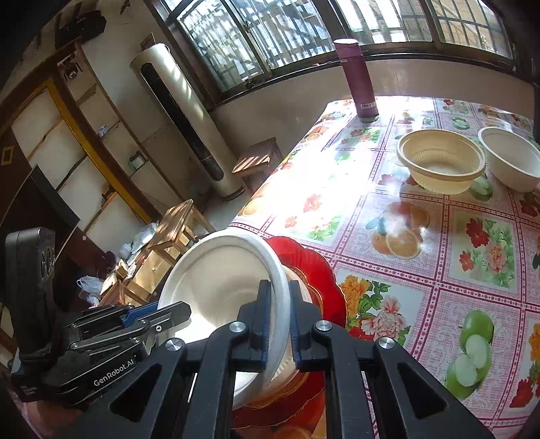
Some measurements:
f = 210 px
Q1. The spot at pixel (291, 54): less than 500 millimeters from camera? Write 1 for yes and 0 for no.
A1. 0

Q2. The spot at pixel (380, 318) closer than the spot at pixel (164, 194)? Write 1 for yes and 0 for no.
A2. 1

Q3. Estimate how far from the lens the spot at pixel (152, 287) is. Answer in mm.
A3. 1463

Q4. Say the depth of the spot at pixel (120, 286). Answer in mm.
A4. 1061

Q5. From the camera, how far is the spot at pixel (199, 291), in mm?
A5. 183

Q6. depth from camera for the spot at pixel (190, 262)
Answer in mm.
A6. 178

